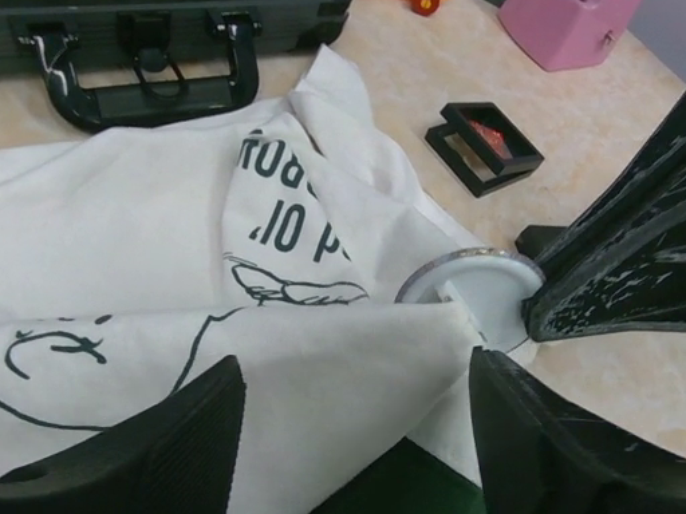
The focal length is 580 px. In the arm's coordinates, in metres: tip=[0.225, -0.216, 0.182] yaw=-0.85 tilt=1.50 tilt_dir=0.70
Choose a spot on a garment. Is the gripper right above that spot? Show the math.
Garment: at (39, 277)
Going straight down, the gripper lands at: (355, 378)
Gap right in the image ~ -0.130 m
Gap up in the image ~ 0.108 m
Image right, in the arm's axes = (cos(yaw), sin(yaw)) = (cos(-0.85), sin(-0.85)) = (0.660, -0.751)
Image up, in the arm's axes = (-sin(yaw), cos(yaw)) = (0.751, 0.660)
Move = gap right * image right + gap up * image up = -0.130 * (0.660, -0.751) + 0.108 * (0.751, 0.660) = (-0.005, 0.169) m
New position = tip + move = (0.225, -0.216) + (-0.005, 0.169) = (0.220, -0.047) m
Distance to move = sqrt((-0.005)**2 + 0.169**2) = 0.169 m
Lined up (within 0.02 m)? 0.169 >= 0.02, so no
